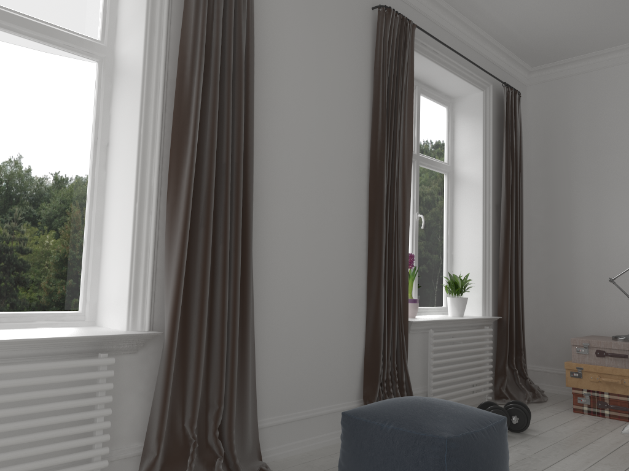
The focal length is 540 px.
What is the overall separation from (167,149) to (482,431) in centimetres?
176

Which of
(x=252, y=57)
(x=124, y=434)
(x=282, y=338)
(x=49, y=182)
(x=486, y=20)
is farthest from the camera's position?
(x=486, y=20)

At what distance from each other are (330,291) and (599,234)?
9.49 ft

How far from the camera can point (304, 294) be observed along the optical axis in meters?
2.99

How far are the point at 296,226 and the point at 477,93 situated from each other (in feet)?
8.61

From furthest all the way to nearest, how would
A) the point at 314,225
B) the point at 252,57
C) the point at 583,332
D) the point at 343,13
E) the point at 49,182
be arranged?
the point at 583,332, the point at 343,13, the point at 314,225, the point at 252,57, the point at 49,182

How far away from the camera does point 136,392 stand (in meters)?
2.26

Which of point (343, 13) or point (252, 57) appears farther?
point (343, 13)

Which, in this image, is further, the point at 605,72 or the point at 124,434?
the point at 605,72

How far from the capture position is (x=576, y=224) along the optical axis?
4875 millimetres

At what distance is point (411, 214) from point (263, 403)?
2.19 m

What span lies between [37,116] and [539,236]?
4.32m

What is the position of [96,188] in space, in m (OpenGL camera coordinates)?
(-1.00, 0.22, -2.50)

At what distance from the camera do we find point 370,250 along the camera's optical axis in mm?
3381

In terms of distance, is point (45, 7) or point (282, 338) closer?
point (45, 7)

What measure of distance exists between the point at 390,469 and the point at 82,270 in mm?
1580

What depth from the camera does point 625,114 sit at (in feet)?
15.4

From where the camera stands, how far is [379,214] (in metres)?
3.39

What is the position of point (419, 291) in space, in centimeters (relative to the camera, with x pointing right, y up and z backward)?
(86, -45, -445)

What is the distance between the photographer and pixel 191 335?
2316 mm

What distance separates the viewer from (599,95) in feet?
15.9

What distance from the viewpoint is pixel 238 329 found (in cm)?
241

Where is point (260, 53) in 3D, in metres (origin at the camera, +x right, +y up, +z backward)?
(-0.28, 0.95, -2.83)
